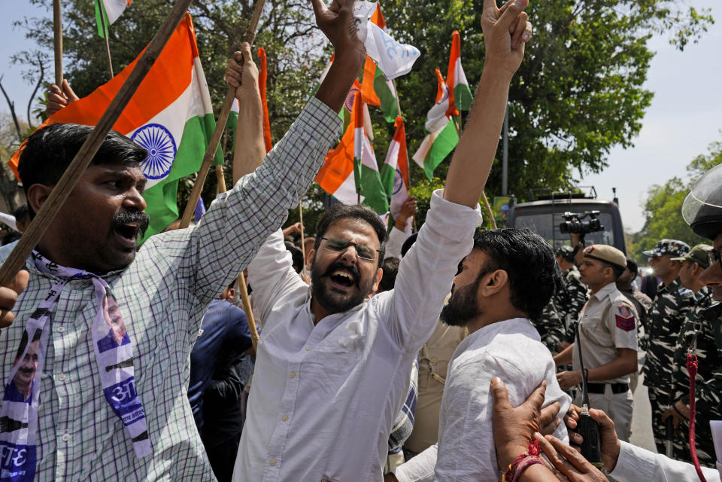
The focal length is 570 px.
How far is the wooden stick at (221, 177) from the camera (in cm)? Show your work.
Endpoints: (220, 164), (221, 193)
Actual span ≈ 13.4 cm
Span in pixels = √((221 − 220)² + (193 − 164)²) = 29 px
Depth = focal length × actual span ÷ span in pixels = 570 × 13.4 ÷ 29 = 263.4 cm
